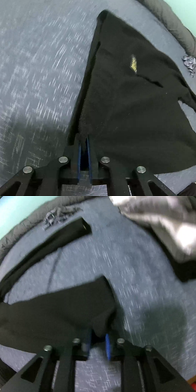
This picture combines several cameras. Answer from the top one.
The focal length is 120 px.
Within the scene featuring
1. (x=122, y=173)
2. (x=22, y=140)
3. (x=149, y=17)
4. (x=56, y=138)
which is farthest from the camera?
(x=149, y=17)

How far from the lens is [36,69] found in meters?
0.133

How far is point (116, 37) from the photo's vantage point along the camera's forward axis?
9.09 inches

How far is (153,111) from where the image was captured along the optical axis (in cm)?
22.4

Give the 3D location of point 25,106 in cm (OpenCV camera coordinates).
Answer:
(-8.2, 0.9, 11.1)

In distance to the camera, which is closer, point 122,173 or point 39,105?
point 122,173

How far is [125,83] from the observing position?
0.638 feet

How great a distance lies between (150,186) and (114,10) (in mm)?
475

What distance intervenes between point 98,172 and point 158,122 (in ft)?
0.676

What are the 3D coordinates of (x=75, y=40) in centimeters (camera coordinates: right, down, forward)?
(-3.8, -10.5, 18.5)

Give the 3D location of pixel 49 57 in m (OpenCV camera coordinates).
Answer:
(-0.068, -0.059, 0.148)

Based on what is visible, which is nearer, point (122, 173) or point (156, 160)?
point (122, 173)

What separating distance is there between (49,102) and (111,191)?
0.382 ft

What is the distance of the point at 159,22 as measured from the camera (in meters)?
0.660

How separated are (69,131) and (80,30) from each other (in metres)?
0.190

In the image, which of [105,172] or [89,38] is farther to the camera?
[89,38]

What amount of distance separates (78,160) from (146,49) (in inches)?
12.03

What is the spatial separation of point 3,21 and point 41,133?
208 millimetres

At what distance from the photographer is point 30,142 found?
0.333 feet

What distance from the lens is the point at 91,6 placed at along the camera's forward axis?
10.48 inches

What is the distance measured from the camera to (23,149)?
0.095 metres

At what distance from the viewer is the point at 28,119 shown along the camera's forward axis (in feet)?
0.357

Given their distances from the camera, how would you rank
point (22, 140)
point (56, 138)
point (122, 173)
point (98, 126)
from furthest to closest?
point (98, 126), point (56, 138), point (22, 140), point (122, 173)
